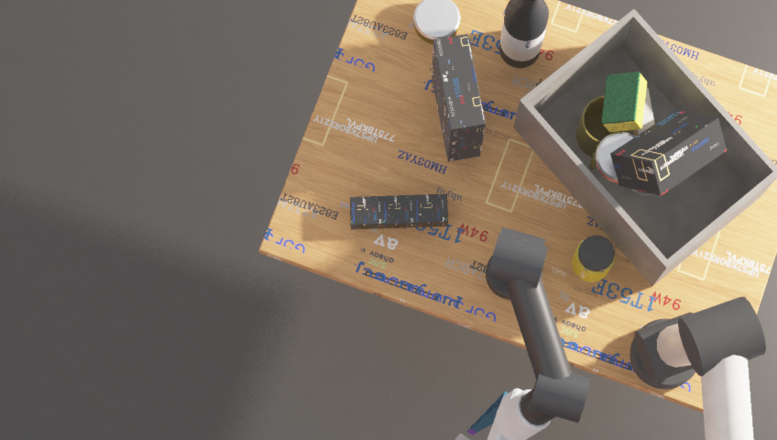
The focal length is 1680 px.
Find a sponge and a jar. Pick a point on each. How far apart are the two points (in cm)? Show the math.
Sponge: at (624, 102), depth ≈ 287.1 cm
Jar: at (593, 258), depth ≈ 288.6 cm
Gap in the image plane ≈ 27.3 cm
Depth gap = 288.6 − 287.1 = 1.5 cm
Total distance = √(gap in the image plane² + depth gap²) = √(27.3² + 1.5²) = 27.3 cm
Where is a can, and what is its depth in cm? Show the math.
Position in the image: (436, 19)
Opposite edges: (413, 22), (459, 22)
Size in the image = 459 − 413 = 46 px
Physical size ≈ 8.3 cm
Depth = focal length × physical size / size in the image = 1680 × 8.3 / 46 = 303.1 cm
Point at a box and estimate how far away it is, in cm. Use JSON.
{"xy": [457, 97], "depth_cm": 283.9}
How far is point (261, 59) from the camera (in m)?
3.860
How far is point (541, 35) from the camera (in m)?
2.925
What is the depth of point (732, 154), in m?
2.957
